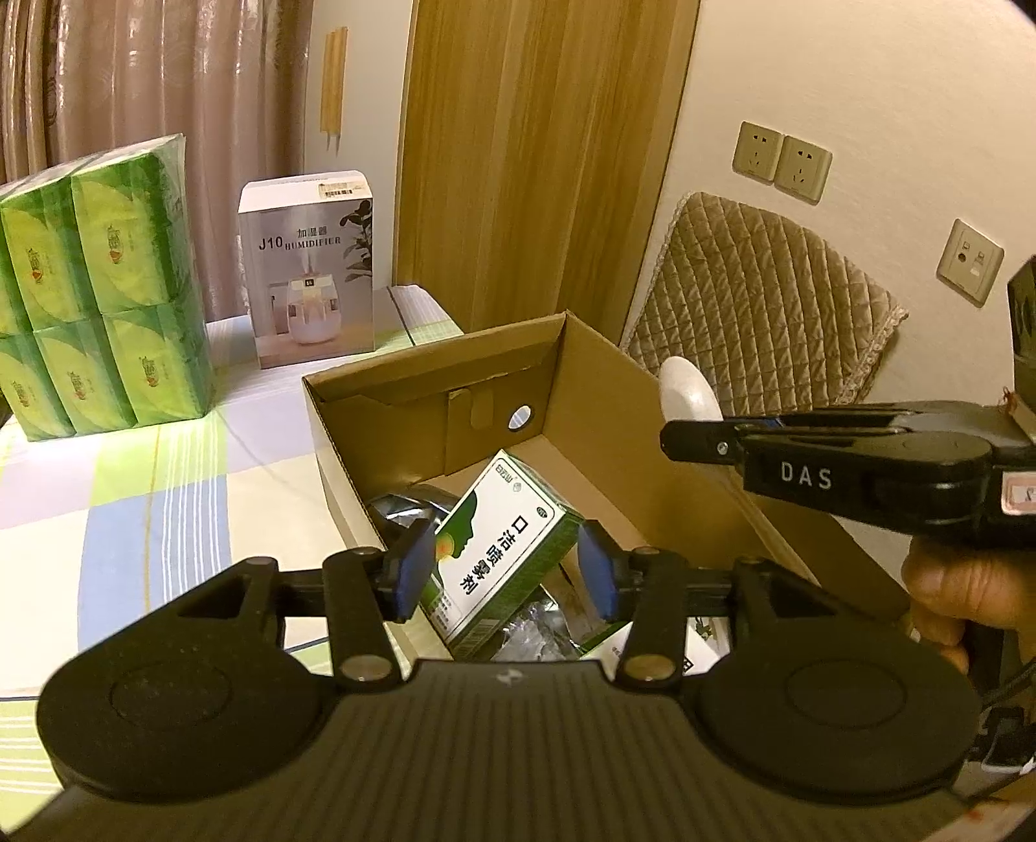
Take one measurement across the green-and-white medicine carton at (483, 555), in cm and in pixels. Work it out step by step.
Physical span ≈ 5.9 cm
Endpoints: (445, 520), (528, 595)
Apparent span = √((528 − 445)² + (595 − 520)²) = 112 px
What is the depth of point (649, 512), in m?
0.361
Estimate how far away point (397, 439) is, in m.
0.340
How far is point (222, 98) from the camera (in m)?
0.881
